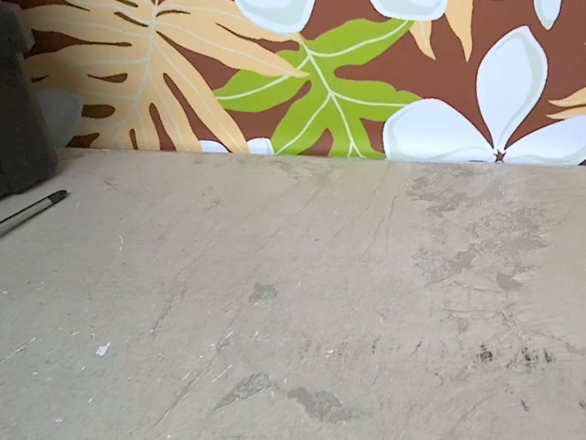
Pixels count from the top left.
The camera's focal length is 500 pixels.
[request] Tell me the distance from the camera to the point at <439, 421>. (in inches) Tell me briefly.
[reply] Maybe 9.0in.
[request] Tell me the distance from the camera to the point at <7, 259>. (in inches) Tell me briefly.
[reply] Maybe 15.3in.
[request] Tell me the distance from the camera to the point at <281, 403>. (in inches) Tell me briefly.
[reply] Maybe 10.0in.
